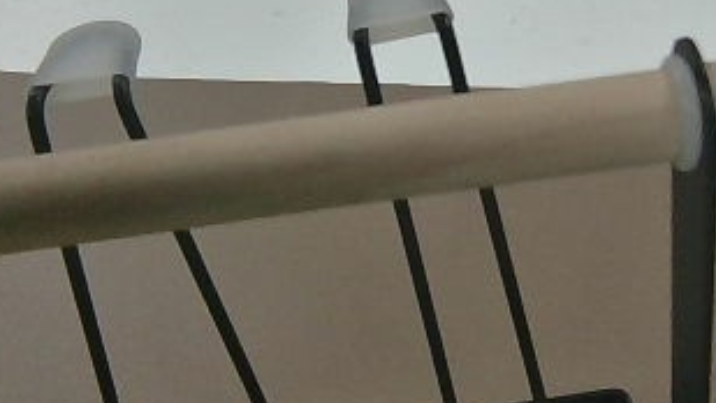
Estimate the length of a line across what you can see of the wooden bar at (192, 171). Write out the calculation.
Actual span ≈ 1.3 cm
Edges: (187, 135), (200, 227)
Span in the image = √((200 - 187)² + (227 - 135)²) = 93 px
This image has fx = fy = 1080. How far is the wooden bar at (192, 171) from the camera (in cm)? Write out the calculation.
Depth = focal length · actual span / span in the image = 1080 · 1.3 / 93 = 15.1 cm
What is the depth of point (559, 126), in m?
0.15
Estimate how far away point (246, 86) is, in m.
0.46
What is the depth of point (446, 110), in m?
0.15
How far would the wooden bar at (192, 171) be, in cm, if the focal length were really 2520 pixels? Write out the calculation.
Depth = focal length · actual span / span in the image = 2520 · 1.3 / 93 = 35.2 cm
